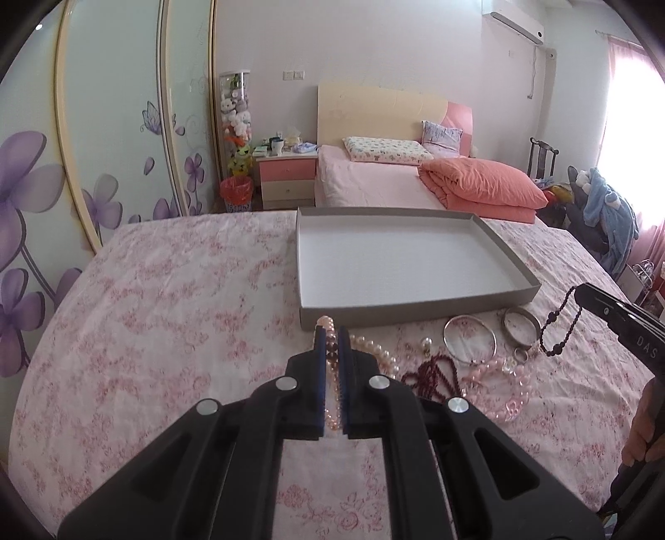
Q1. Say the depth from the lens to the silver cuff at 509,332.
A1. ~0.24 m.

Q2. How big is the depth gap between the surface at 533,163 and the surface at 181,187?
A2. ~0.54 m.

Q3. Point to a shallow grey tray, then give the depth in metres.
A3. 416,318, 0.26 m

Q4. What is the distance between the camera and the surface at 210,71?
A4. ~1.43 m.

